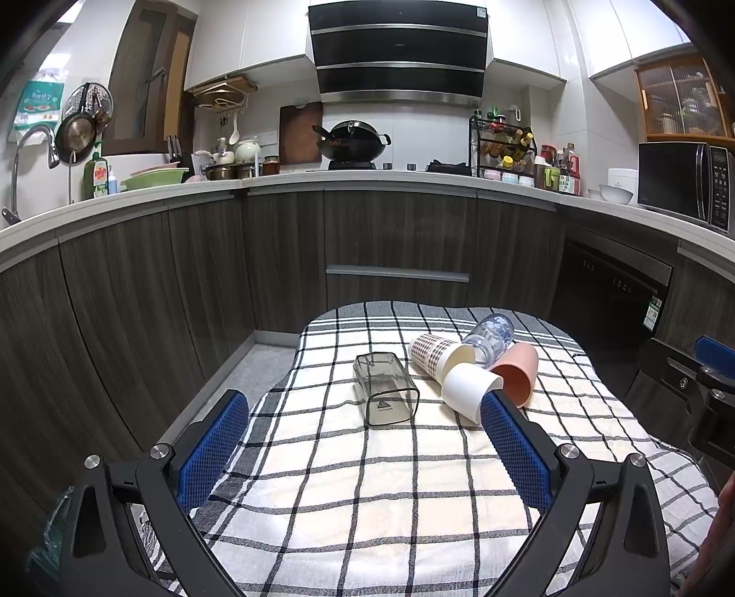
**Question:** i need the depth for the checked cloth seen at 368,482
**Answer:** 0.26 meters.

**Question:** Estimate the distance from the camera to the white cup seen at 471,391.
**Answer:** 0.32 meters.

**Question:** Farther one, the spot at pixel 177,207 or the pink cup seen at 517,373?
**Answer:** The spot at pixel 177,207.

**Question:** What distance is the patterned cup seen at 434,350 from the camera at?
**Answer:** 0.40 meters.

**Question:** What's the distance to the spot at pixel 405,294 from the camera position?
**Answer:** 1.16 meters.

